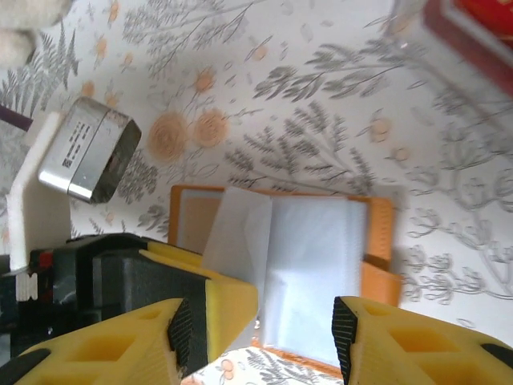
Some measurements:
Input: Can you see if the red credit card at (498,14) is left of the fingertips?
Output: No
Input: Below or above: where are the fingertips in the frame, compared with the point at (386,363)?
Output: Above
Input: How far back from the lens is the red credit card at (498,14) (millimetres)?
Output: 133 mm
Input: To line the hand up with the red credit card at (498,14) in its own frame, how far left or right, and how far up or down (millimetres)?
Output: Right by 102 mm / up by 84 mm
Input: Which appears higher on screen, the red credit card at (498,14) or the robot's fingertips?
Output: The red credit card at (498,14)
